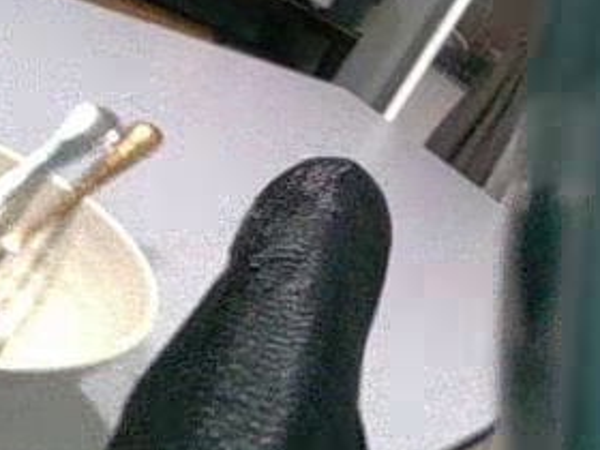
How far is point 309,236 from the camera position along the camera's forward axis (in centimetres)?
7.6

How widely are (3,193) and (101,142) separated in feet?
0.266

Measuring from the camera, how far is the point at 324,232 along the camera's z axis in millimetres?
77

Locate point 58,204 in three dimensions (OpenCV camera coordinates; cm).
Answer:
(-10.0, -0.9, 38.5)

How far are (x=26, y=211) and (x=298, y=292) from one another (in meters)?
0.326

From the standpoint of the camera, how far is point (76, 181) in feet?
1.289

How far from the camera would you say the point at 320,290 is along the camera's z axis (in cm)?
7.1

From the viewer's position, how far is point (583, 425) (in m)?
0.073

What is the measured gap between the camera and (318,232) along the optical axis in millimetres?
77

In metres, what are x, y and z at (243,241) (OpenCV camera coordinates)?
(-0.005, 0.001, 0.080)

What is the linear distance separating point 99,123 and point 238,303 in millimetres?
385

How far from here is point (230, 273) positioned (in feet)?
0.245

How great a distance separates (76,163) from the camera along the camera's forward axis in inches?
15.83

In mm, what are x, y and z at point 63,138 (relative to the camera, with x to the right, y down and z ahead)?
(-105, -40, 409)

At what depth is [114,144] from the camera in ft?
1.394
